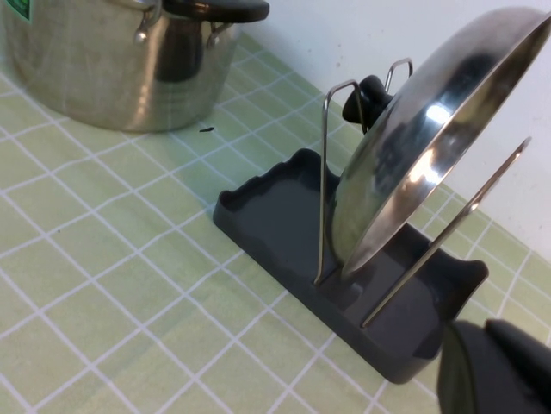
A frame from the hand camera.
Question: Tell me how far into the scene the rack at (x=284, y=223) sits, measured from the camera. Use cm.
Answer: 46.4cm

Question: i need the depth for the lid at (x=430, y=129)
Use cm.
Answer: 27.7cm

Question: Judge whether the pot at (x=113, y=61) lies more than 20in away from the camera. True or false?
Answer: False

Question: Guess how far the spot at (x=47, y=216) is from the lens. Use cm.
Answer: 38.3cm

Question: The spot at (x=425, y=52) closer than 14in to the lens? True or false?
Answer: False

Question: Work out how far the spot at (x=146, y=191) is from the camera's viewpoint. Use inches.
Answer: 17.0in

